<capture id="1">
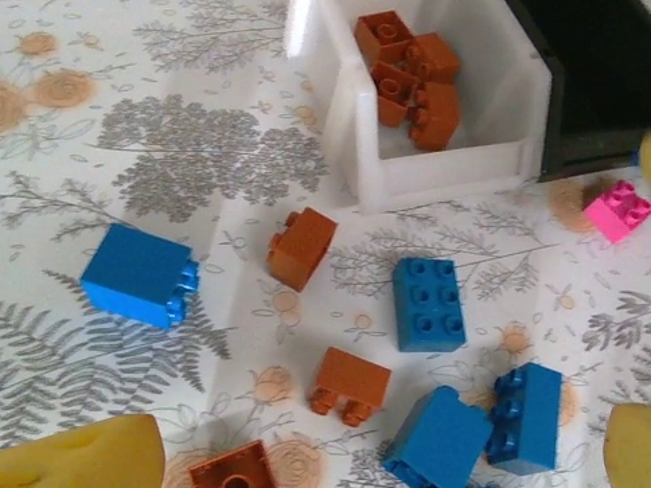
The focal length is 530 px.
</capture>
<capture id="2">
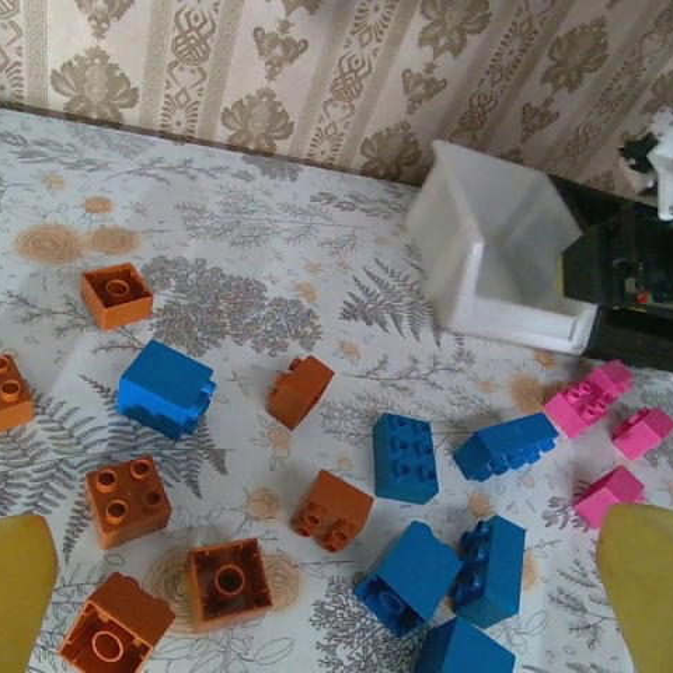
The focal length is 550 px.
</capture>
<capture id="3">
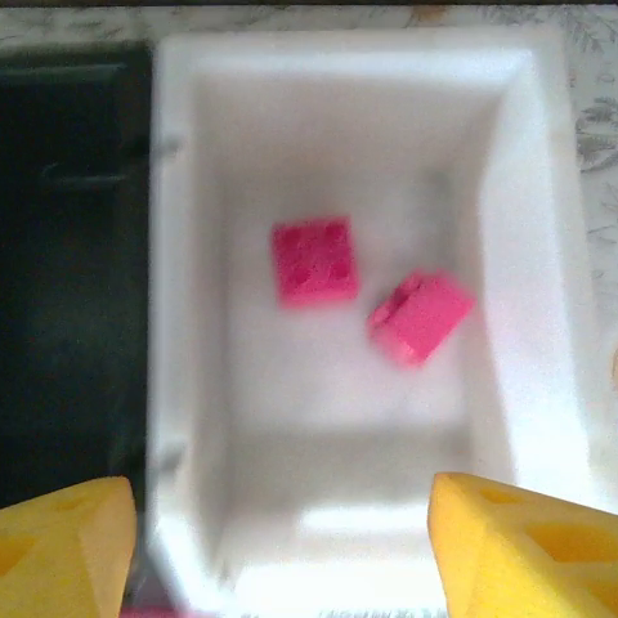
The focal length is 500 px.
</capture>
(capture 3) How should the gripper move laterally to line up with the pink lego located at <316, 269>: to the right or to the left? right
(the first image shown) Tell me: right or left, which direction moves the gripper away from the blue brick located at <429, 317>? left
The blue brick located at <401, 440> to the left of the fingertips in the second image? no
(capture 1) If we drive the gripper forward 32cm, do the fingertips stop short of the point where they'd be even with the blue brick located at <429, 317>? no
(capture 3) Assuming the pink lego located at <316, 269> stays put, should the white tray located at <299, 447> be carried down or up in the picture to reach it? up
